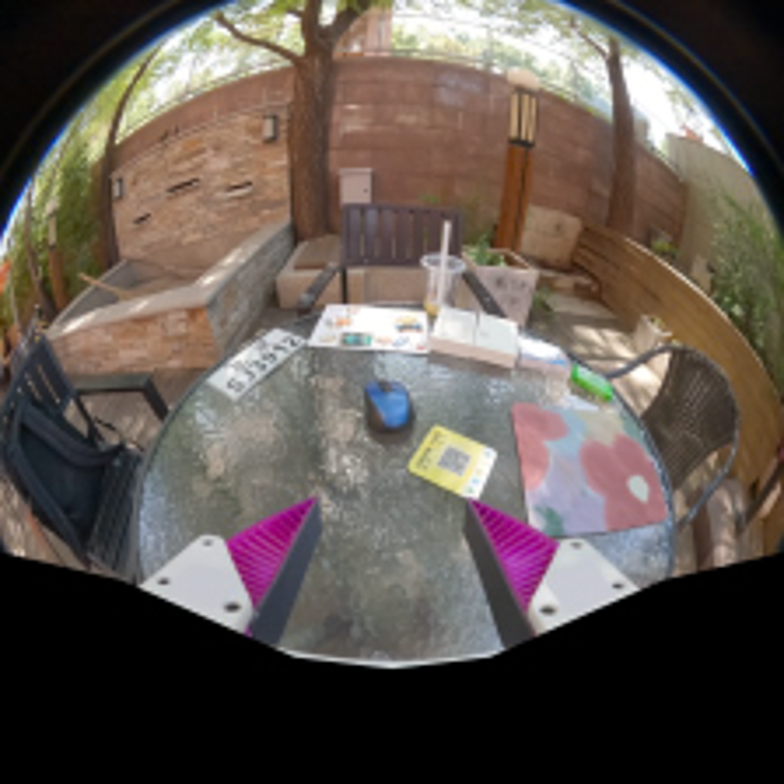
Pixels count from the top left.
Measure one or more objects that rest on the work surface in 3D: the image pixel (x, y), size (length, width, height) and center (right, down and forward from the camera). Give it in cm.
1. blue computer mouse: [390, 407], [5.9, 5.9, 3.3], [-0.3, 2.4, 38.8] cm

